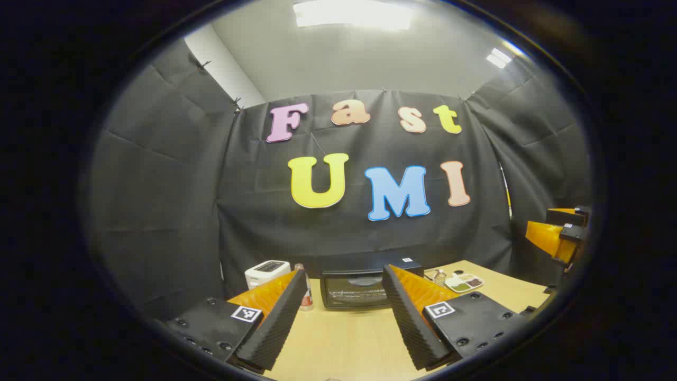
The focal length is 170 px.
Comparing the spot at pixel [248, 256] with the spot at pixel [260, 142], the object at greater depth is the spot at pixel [260, 142].
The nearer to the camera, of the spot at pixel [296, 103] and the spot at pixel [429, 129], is the spot at pixel [429, 129].
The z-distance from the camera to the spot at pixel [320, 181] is 90 cm.
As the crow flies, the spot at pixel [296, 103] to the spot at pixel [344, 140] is 59 cm.
